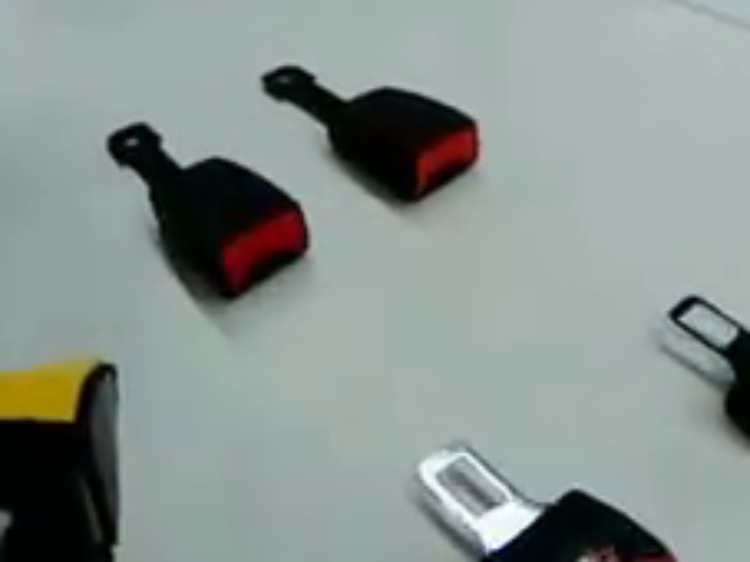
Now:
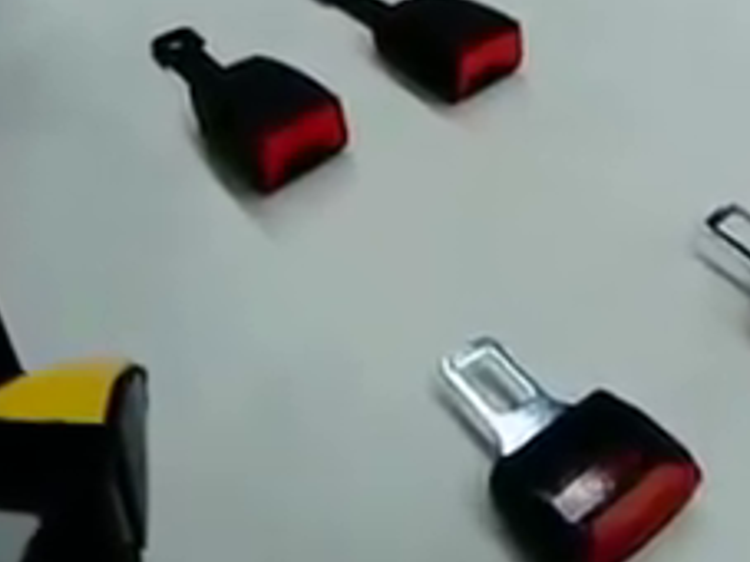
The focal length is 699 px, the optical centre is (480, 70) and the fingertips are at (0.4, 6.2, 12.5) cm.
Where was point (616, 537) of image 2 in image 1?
out of view
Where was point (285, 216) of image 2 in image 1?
[249, 323]
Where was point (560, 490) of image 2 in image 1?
out of view
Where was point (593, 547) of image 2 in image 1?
out of view
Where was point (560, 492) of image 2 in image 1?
out of view
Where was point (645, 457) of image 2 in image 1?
[622, 552]
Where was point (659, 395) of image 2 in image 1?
[631, 490]
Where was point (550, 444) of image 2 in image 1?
[530, 543]
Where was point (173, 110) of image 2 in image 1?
[133, 210]
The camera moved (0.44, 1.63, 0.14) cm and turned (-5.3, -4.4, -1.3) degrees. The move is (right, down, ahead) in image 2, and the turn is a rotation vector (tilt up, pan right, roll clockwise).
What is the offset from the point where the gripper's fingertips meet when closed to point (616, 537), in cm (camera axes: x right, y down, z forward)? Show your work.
Match in image 1: out of view, so can't triangulate
Estimated depth ≈ 15.4 cm
Right of the camera ≈ 3.6 cm
Down from the camera ≈ 12.5 cm
From the fingertips = (right, down, depth) - fingertips = (3.6, 12.5, 15.4) - (0.4, 6.2, 12.5) = (3.2, 6.3, 2.9) cm
Between the fingers? no
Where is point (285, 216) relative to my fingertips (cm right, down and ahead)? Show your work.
Match in image 1: (249, 323)
Lens distortion: too large to triangulate
Estimated depth ≈ 28.0 cm
Right of the camera ≈ -8.1 cm
Down from the camera ≈ 6.1 cm
From the fingertips = (right, down, depth) - fingertips = (-8.1, 6.1, 28.0) - (0.4, 6.2, 12.5) = (-8.5, -0.1, 15.5) cm
Between the fingers? no
